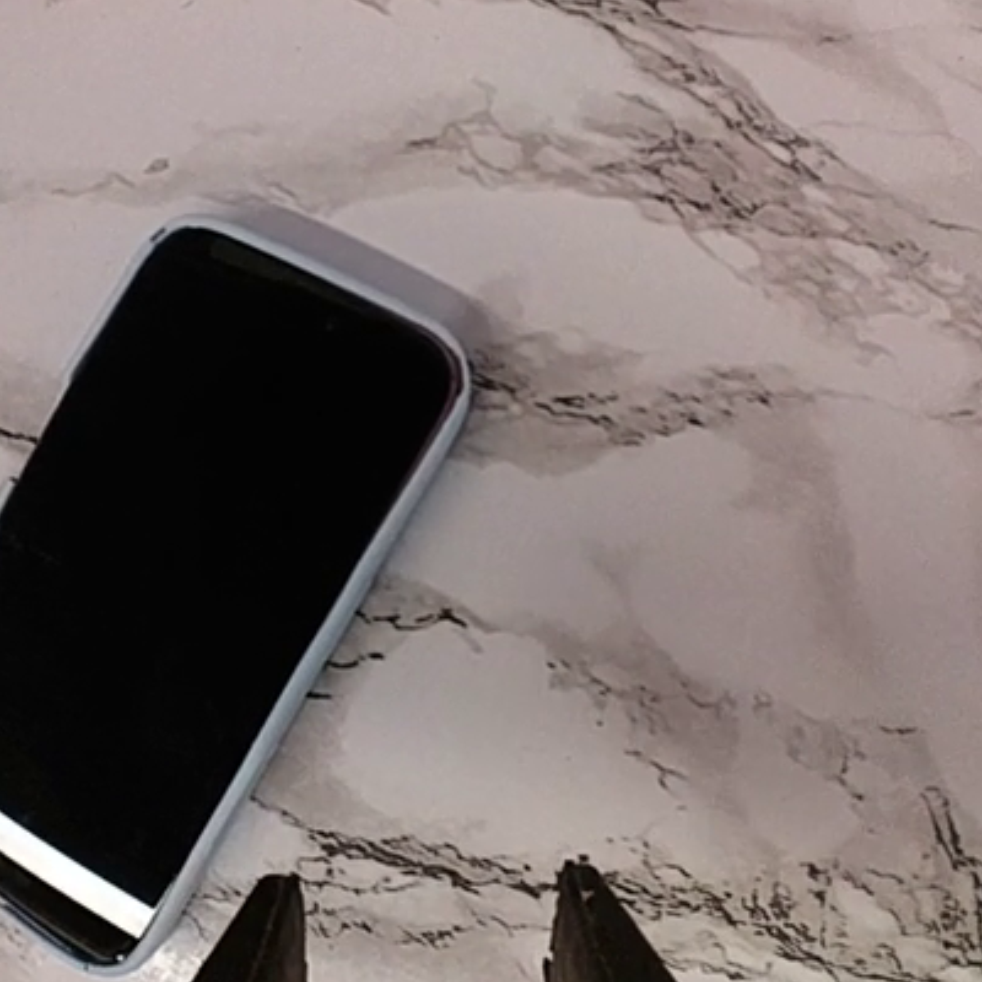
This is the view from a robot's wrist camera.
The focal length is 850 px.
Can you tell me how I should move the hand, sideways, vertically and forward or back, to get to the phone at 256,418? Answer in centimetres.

Left by 3.1 cm, up by 3.0 cm, forward by 8.5 cm.

